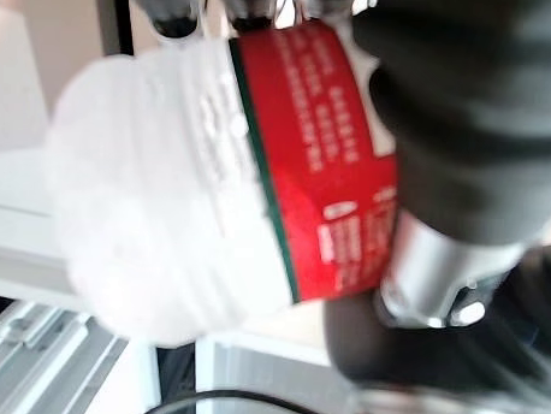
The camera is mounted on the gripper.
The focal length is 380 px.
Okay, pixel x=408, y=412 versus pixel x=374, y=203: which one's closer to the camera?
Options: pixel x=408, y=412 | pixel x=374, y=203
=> pixel x=374, y=203
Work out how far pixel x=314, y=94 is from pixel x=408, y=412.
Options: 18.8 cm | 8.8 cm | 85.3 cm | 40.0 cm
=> 8.8 cm
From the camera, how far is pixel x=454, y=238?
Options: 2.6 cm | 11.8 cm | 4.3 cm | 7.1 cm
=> 7.1 cm
